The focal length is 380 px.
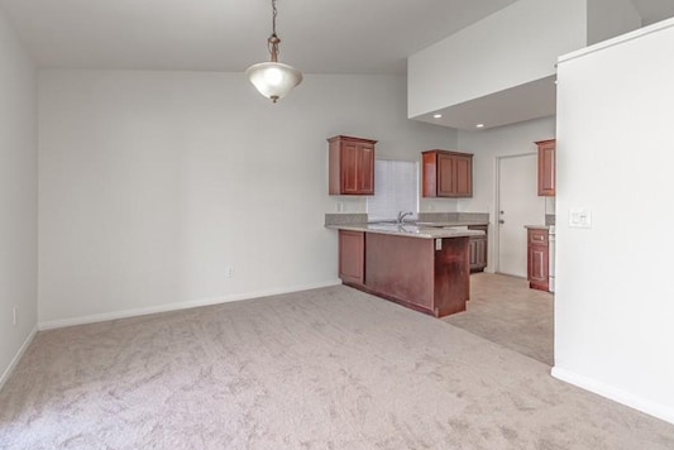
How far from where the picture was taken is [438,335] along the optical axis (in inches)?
136

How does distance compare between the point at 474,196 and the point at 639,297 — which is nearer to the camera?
the point at 639,297

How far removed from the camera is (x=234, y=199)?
4620mm

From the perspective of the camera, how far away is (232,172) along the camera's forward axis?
4.59 metres

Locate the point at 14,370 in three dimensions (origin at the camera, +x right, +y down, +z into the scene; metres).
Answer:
(-2.32, 1.04, 2.74)

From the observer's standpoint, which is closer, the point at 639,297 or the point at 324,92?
the point at 639,297

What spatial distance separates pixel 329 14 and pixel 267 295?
3.33m

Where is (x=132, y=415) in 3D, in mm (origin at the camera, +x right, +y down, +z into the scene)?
(-1171, 1082, 2191)

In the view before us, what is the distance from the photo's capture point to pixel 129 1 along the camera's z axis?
2.62 m

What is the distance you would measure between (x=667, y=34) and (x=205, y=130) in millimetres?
4127

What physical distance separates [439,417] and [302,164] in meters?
3.64

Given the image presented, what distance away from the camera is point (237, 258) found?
15.4 feet

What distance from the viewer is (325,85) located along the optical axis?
518cm

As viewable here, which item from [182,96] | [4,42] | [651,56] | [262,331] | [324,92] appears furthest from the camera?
[324,92]

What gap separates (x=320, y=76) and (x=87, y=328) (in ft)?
13.3

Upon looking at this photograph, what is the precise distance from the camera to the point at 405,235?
4.18 m

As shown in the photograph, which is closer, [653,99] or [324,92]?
[653,99]

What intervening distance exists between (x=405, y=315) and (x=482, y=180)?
3.65m

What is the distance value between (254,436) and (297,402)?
0.38m

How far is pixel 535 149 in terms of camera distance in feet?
19.1

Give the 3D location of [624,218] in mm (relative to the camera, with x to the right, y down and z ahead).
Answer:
(1709, -45, 2250)

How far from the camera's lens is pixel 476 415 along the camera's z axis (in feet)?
7.14

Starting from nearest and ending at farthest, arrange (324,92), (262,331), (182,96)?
(262,331) → (182,96) → (324,92)
